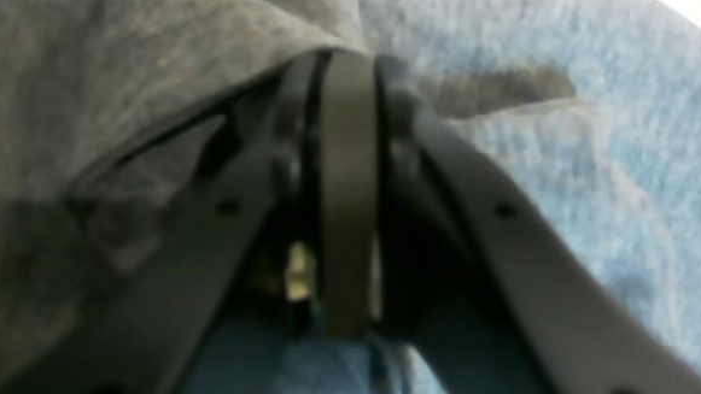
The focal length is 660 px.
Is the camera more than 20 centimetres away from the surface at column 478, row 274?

no

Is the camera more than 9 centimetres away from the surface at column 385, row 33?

yes

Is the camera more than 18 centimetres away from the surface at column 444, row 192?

no

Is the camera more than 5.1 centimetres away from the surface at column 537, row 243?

yes

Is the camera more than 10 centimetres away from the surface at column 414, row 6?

yes

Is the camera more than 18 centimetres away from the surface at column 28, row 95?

no

